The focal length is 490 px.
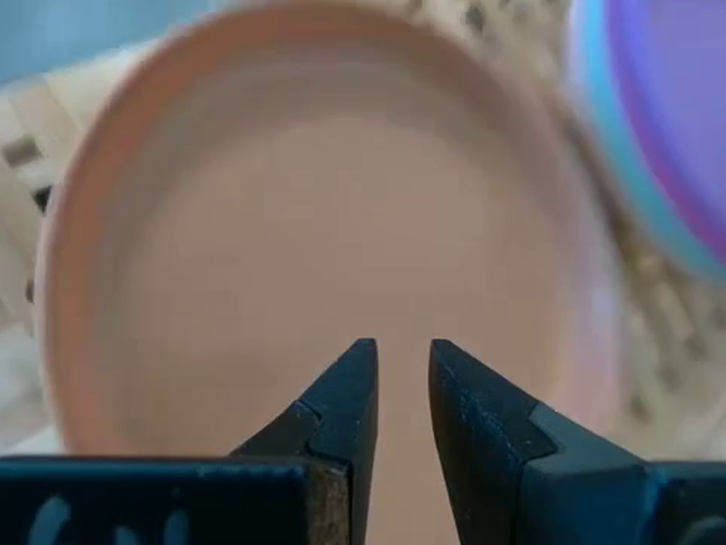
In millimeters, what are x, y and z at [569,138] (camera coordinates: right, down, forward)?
(92, -60, 217)

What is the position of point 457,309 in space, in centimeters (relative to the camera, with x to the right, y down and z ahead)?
(3.6, 1.4, 18.7)

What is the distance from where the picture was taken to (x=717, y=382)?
254 mm

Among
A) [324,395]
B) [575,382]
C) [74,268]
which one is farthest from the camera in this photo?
[575,382]

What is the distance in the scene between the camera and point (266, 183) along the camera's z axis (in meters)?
0.157

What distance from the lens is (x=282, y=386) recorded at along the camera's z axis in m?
0.157

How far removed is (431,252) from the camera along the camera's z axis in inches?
7.31

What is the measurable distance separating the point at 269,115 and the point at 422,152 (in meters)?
0.060

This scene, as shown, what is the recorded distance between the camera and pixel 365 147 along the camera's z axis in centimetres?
17.6

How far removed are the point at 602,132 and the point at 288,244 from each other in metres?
0.139

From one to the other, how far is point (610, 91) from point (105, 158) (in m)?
0.183

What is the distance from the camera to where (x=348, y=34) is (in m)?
0.161

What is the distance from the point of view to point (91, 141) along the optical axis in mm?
121

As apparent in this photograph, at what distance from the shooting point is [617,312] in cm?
19.5

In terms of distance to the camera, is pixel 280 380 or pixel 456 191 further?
pixel 456 191

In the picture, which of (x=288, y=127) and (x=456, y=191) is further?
(x=456, y=191)

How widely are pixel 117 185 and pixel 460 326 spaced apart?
12.5 cm

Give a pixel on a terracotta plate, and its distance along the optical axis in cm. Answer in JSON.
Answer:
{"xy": [301, 227], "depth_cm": 16.3}
